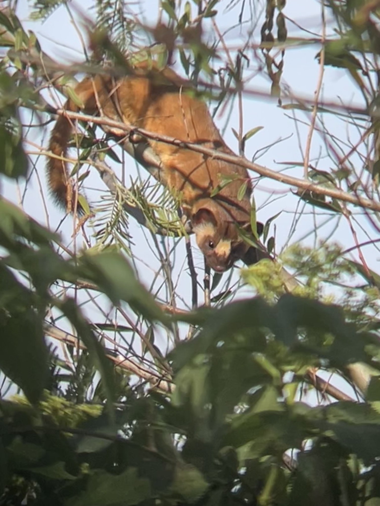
Operator: Need depth of the green leaf at pixel (91, 346) from the camera.
(A) 1.571 meters (B) 0.766 meters (C) 0.373 meters (D) 0.182 meters
Robot: (B) 0.766 meters
Operator: From this vantage point, how far off is the broad green leaf at pixel (120, 284)?
(A) 1.171 meters (B) 0.746 meters (C) 1.839 meters
Robot: (B) 0.746 meters
